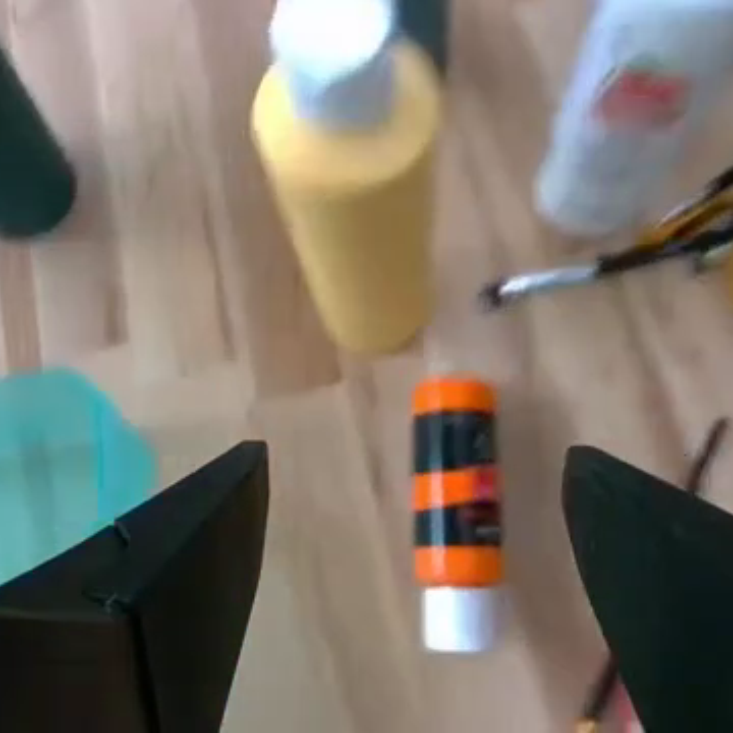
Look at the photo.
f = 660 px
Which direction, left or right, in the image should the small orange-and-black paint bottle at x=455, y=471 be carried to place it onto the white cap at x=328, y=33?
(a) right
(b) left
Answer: (b)
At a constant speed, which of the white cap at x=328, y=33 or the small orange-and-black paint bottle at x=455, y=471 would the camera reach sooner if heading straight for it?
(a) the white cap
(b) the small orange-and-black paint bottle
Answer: (a)
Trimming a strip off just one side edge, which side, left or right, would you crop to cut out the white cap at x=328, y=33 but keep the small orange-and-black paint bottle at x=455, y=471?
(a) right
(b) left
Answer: (b)
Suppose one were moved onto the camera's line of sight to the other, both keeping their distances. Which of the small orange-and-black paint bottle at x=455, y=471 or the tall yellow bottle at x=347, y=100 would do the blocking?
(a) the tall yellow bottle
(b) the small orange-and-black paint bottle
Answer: (a)
